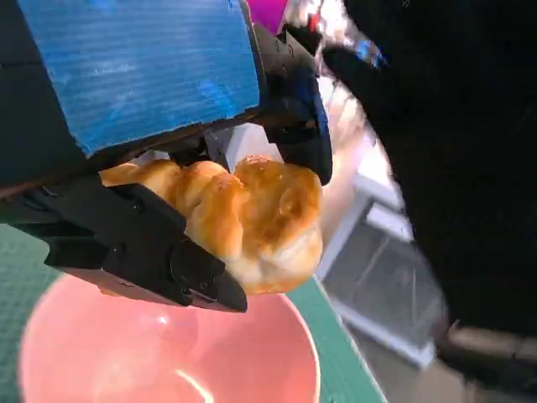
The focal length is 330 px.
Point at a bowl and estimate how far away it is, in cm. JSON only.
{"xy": [169, 361], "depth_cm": 29.0}
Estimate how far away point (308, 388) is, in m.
0.24
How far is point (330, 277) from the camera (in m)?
1.34
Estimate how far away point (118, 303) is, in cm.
26.8
